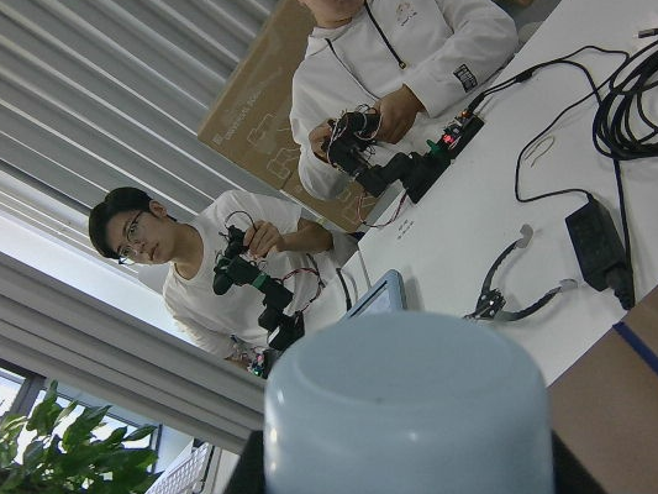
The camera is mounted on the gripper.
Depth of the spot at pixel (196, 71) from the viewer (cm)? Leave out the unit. 317.2
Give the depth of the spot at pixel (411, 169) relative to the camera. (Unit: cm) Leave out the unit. 109.6
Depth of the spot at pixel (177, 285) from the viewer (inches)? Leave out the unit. 64.0
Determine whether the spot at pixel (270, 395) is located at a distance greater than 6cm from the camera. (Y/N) Y
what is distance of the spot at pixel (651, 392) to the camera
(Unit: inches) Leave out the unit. 17.5
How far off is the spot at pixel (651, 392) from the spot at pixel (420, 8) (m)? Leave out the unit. 1.092
